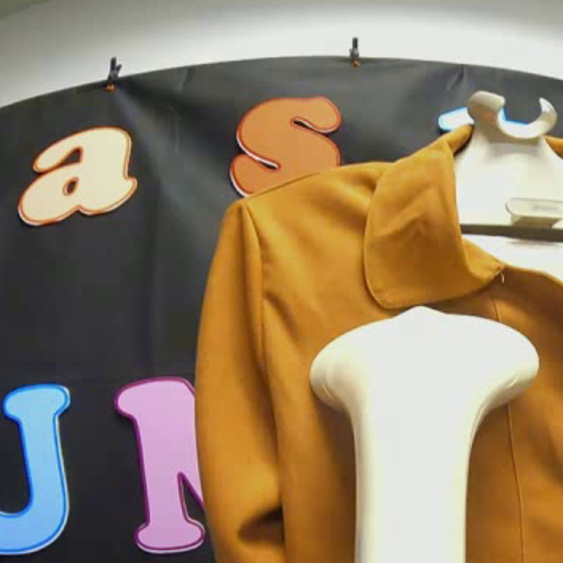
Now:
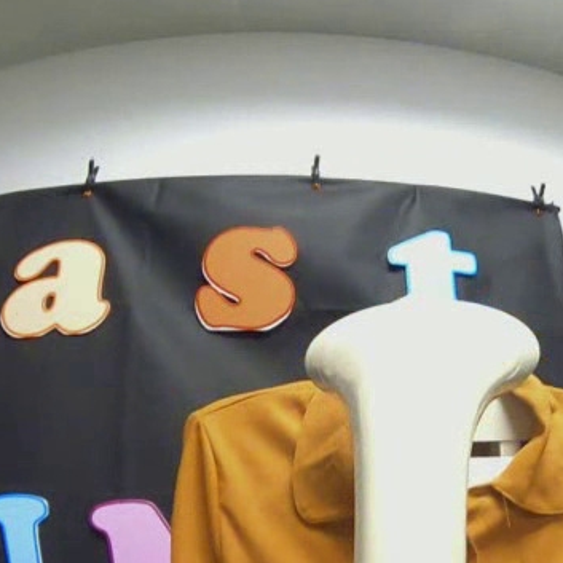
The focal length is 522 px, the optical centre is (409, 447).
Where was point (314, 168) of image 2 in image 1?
[353, 49]
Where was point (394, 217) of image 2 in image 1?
[442, 90]
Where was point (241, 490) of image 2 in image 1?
[293, 271]
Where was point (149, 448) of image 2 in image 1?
[179, 319]
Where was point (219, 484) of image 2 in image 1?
[263, 268]
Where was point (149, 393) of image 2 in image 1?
[180, 261]
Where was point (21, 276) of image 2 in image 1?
[40, 168]
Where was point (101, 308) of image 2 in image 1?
[127, 185]
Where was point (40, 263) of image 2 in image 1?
[61, 153]
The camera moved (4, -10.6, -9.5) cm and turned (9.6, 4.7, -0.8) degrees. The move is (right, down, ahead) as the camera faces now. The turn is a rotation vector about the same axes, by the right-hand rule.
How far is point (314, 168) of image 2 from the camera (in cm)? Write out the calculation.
Same point in image 1: (353, 49)
Lens distortion: too large to triangulate
Depth ≈ 104.5 cm
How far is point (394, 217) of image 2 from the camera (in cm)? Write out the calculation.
Same point in image 1: (442, 90)
Lens distortion: too large to triangulate
Depth ≈ 108.8 cm
